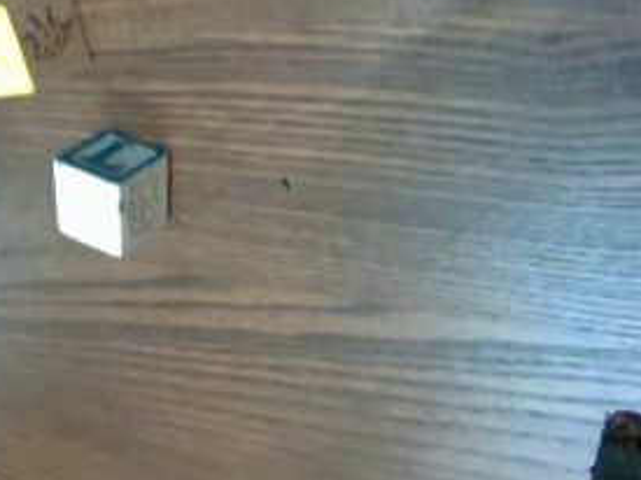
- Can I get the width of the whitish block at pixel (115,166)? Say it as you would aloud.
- Four centimetres.
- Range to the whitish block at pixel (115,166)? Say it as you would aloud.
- Twenty-six centimetres.
